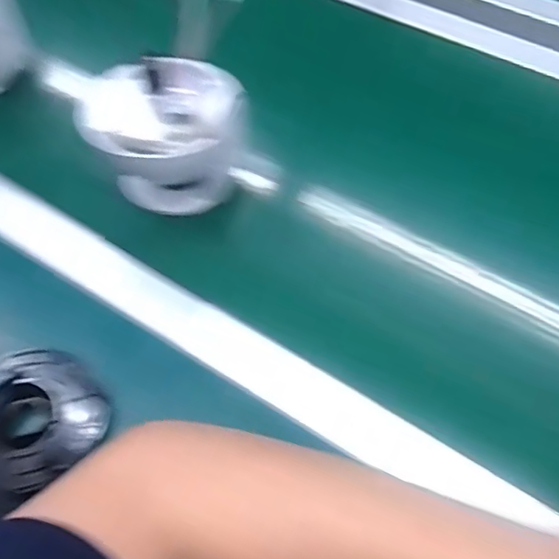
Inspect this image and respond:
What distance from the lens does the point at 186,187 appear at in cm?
49.6

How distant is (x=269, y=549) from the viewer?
7.88 inches

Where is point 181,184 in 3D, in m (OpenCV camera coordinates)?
(-0.085, -0.076, 0.494)

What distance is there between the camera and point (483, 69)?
554mm

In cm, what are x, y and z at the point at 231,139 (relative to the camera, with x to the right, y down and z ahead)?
(-3.9, -10.7, 46.1)

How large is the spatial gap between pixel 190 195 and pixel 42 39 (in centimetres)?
60.9

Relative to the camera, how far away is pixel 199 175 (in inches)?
19.03

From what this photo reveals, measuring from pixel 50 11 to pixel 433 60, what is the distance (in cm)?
64.8

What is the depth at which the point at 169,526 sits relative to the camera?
0.189 m

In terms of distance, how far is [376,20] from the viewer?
1.788 ft

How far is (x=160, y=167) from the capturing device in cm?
49.3

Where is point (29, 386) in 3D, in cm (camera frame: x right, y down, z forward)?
(-17.9, 8.0, 39.1)

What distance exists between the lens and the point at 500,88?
1.840 ft

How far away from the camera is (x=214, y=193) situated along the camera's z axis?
1.646ft
